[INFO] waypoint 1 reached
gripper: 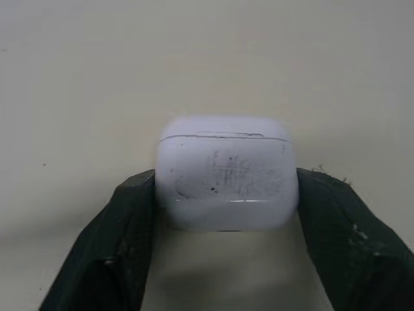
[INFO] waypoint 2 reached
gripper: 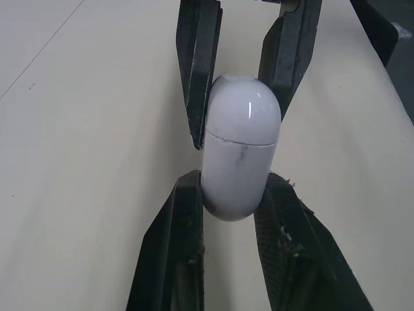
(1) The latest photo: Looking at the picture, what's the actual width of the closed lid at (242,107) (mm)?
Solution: Somewhere near 20 mm.
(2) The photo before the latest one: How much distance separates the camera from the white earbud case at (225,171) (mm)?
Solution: That's 86 mm.
